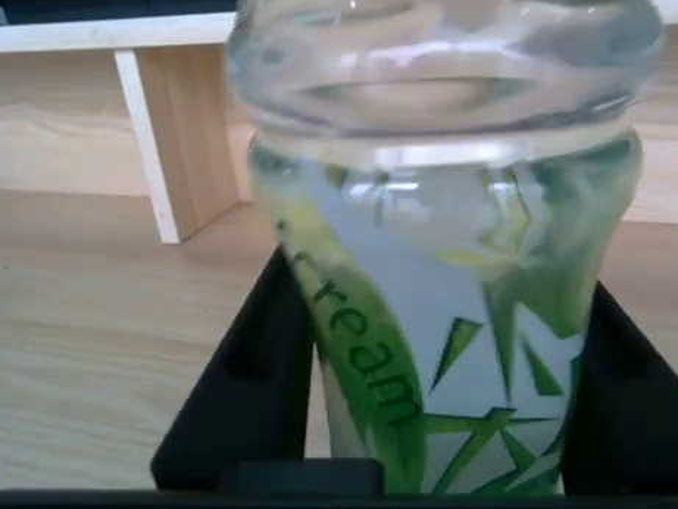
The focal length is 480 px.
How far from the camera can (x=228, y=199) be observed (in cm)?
49.2

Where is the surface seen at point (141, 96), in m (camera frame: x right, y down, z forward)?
(-0.149, -0.121, 0.384)

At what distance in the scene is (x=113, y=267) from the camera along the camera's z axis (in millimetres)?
397

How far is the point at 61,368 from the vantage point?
0.944ft

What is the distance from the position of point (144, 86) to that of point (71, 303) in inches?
6.70

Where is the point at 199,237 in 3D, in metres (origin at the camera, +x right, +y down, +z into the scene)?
(-0.119, -0.014, 0.429)

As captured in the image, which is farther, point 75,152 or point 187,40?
point 75,152

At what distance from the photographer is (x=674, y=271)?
313 mm

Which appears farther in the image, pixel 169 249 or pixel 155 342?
pixel 169 249

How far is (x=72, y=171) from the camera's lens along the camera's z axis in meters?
0.567

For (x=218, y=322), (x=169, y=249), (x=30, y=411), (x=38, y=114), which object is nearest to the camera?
(x=30, y=411)

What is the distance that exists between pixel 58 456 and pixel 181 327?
0.096m

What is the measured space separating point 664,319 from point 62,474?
1.053ft

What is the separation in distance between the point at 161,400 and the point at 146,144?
22.7 centimetres

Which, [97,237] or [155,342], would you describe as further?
[97,237]

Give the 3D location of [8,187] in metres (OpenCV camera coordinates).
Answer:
(-0.393, -0.080, 0.617)

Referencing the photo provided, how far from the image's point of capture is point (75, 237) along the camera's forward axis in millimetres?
460

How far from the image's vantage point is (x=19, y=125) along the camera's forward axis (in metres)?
0.569

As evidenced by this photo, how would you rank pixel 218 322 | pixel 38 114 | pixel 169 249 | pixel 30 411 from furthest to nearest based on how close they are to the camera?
pixel 38 114 → pixel 169 249 → pixel 218 322 → pixel 30 411

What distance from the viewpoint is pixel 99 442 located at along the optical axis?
0.233 metres

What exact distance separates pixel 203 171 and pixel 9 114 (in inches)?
10.74

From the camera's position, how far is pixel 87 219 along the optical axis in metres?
0.495

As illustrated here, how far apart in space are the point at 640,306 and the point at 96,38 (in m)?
0.419
